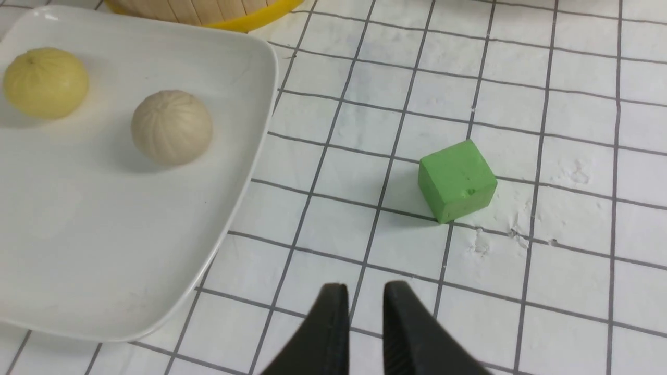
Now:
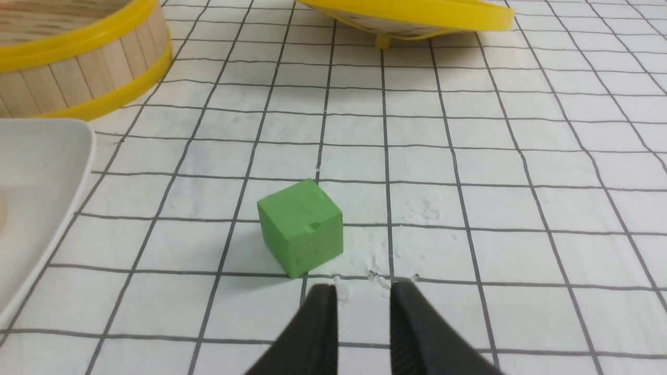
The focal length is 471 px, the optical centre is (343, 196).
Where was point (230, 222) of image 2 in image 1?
[389, 158]
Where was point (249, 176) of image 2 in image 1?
[406, 109]
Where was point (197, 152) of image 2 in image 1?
[360, 76]
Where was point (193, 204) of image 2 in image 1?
[357, 135]
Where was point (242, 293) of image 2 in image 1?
[397, 230]
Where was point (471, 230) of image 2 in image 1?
[617, 201]
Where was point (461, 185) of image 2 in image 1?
[619, 148]
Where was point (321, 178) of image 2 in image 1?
[475, 120]
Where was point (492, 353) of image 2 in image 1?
[608, 325]
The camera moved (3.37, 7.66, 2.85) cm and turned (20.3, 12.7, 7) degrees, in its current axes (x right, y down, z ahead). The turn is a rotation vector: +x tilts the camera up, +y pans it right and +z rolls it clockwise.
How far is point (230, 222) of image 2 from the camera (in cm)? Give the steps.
In image 1: (389, 158)
Lens distortion: small
Corrected for the turn = (389, 158) rotated by (-20.3, -12.7, -7) degrees = (289, 330)
Parallax in y = 330 - 222 = 108 px
Pixels from centre = 330 - 196 = 134 px
Depth = (focal length * move down - pixels from centre * move ahead) / parallax = (471 * 7.66 - 134 * 2.85) / 108 = (3607.86 - 381.9) / 108 = 3225.96 / 108 = 29.9 cm
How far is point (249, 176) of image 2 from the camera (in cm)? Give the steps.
In image 1: (406, 109)
Lens distortion: small
Corrected for the turn = (406, 109) rotated by (-20.3, -12.7, -7) degrees = (300, 277)
Parallax in y = 277 - 176 = 101 px
Pixels from centre = 277 - 196 = 81 px
Depth = (focal length * move down - pixels from centre * move ahead) / parallax = (471 * 7.66 - 81 * 2.85) / 101 = (3607.86 - 230.85) / 101 = 3377.01 / 101 = 33.4 cm
